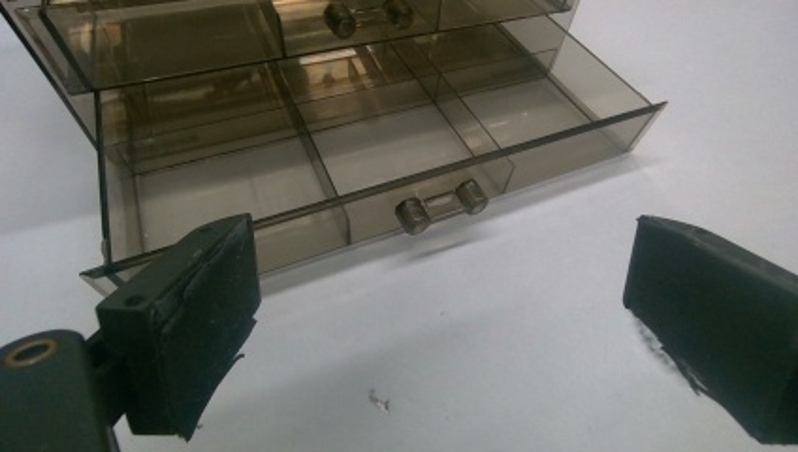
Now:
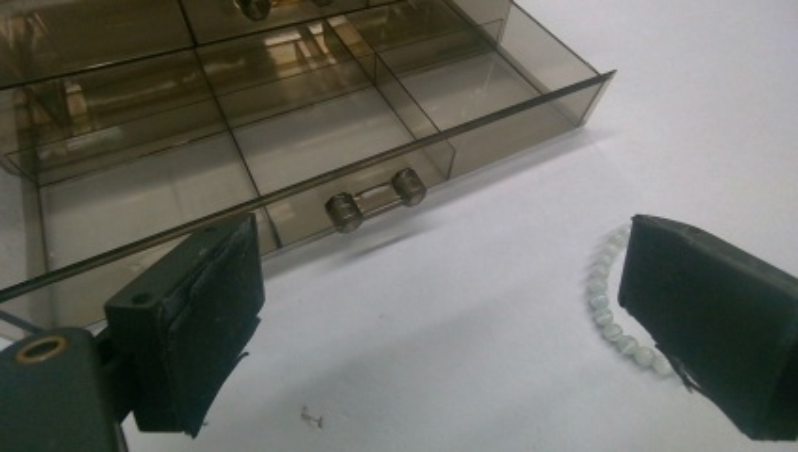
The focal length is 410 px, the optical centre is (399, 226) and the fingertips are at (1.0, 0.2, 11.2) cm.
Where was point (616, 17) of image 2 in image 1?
[662, 51]
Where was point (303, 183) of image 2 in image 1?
[377, 187]
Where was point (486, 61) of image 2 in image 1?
[538, 86]
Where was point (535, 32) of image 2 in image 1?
[588, 62]
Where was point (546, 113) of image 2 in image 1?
[596, 139]
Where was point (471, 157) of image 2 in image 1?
[527, 173]
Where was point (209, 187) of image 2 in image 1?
[284, 185]
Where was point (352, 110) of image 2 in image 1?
[414, 123]
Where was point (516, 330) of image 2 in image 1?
[568, 336]
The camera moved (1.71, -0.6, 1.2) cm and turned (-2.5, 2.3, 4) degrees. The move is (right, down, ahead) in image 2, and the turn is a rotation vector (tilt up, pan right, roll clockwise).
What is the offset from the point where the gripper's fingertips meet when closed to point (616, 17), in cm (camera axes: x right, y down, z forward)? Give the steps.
In image 1: (662, 51)
Lens distortion: small, but the point shifts too little to triangulate reliably
Estimated depth: about 25.7 cm
Right of the camera: about 13.8 cm
Down from the camera: about -13.2 cm
Offset = (right, down, depth) - fingertips = (13.8, -13.2, 25.7) - (1.0, 0.2, 11.2) = (12.8, -13.4, 14.5) cm
If I closed now, would that point be between the fingertips? no
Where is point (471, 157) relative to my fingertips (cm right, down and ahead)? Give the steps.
In image 1: (527, 173)
Lens distortion: small
Corrected for the turn = (527, 173) rotated by (2.5, -2.3, -4) degrees = (505, 147)
Parallax in x = 505 - 471 = 34 px
Pixels from centre = 505 - 399 = 106 px
Depth = (focal length * move right - pixels from centre * move ahead) / parallax = (410 * 1.71 - 106 * 1.2) / 34 = (701.1 - 127.2) / 34 = 573.9 / 34 = 16.9 cm
Right of the camera = (x - centre x) * depth / focal length = (471 - 399) * 16.9 / 410 = 3.0 cm
Down from the camera = (y - centre y) * depth / focal length = (157 - 226) * 16.9 / 410 = -2.8 cm
Offset = (right, down, depth) - fingertips = (3.0, -2.8, 16.9) - (1.0, 0.2, 11.2) = (2.0, -3.0, 5.7) cm
If I closed now, would that point be between the fingertips? no
